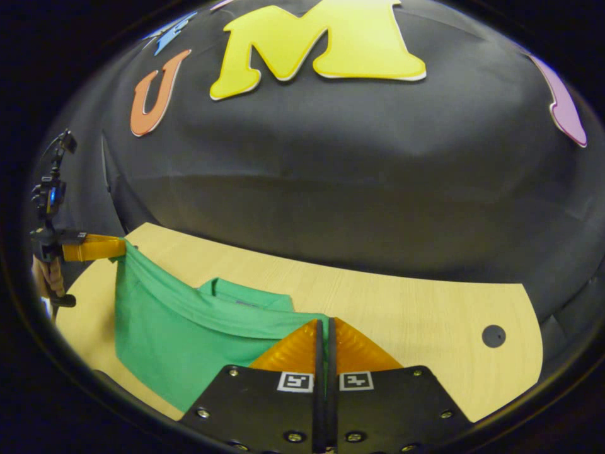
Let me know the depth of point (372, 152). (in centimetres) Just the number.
23.7
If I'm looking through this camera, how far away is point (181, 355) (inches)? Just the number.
7.0
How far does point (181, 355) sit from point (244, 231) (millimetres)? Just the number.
296
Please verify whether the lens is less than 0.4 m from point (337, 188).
yes
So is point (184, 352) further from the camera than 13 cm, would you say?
yes
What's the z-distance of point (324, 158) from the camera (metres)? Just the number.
0.267
